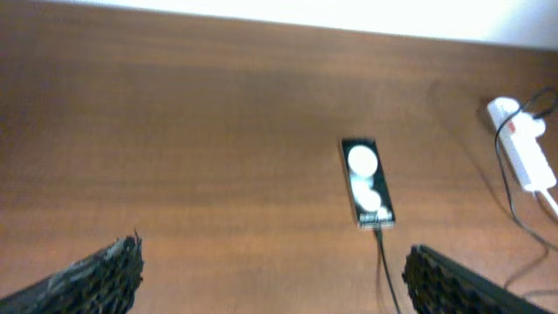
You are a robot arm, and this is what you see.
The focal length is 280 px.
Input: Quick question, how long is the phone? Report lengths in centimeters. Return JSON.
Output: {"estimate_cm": 17.1}
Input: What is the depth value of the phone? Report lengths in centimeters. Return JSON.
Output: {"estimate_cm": 51.0}
